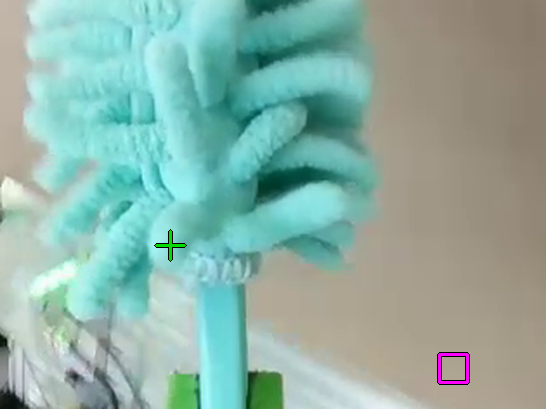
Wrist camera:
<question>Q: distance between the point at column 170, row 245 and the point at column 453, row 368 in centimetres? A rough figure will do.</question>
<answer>38 centimetres.</answer>
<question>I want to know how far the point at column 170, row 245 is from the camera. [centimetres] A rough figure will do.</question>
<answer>10 centimetres.</answer>
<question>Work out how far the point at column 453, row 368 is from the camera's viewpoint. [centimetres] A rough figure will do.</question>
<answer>44 centimetres.</answer>
